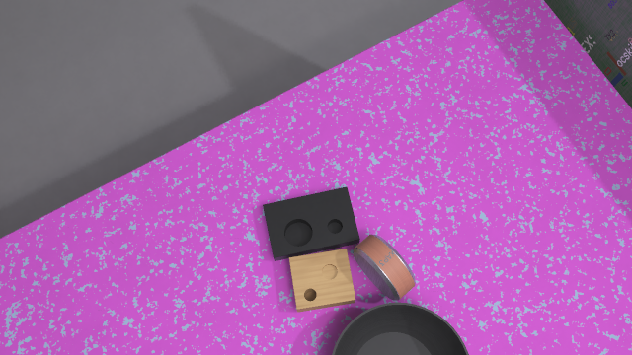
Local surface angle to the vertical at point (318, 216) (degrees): 90°
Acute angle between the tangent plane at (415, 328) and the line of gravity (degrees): 41°
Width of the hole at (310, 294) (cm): 1.6 centimeters
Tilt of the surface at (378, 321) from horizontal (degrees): 56°
